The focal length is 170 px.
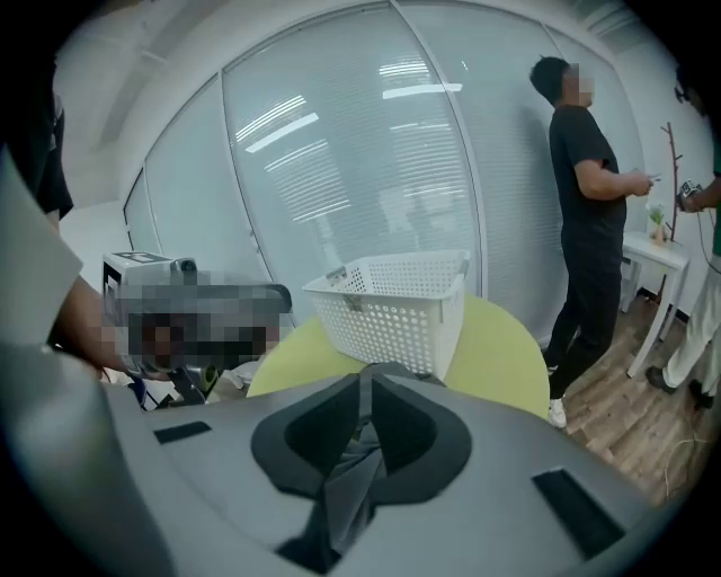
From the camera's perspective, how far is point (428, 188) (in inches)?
26.19

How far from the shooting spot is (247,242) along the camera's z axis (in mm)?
816

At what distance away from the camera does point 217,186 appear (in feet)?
2.312

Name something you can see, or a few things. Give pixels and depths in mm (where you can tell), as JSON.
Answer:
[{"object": "garment", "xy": [349, 473]}, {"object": "basket", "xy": [393, 304], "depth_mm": 255}]

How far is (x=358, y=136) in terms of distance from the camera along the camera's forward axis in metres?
0.599

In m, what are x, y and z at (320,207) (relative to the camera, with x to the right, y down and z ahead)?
(-0.200, -0.370, 0.734)

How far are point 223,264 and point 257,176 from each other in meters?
0.573

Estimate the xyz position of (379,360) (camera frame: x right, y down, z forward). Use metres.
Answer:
(0.034, 0.158, 0.354)

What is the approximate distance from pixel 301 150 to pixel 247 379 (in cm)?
182.4

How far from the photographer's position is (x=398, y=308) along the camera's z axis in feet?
0.829

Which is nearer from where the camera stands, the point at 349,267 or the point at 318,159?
the point at 349,267

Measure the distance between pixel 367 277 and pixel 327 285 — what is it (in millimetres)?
166

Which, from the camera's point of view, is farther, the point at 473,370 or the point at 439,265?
the point at 439,265

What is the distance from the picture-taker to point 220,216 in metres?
0.772

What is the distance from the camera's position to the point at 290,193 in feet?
2.342

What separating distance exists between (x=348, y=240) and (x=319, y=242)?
0.145m

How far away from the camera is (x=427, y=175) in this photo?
0.642 meters
